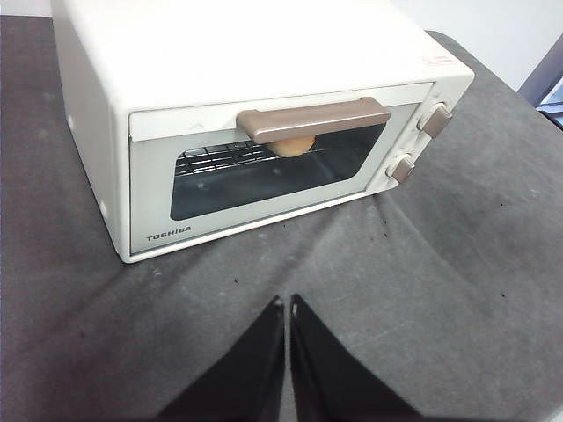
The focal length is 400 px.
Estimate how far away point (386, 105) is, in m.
0.376
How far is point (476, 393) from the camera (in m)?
0.412
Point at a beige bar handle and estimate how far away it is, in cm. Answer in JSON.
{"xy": [276, 125], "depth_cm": 28.4}
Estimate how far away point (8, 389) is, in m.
0.298
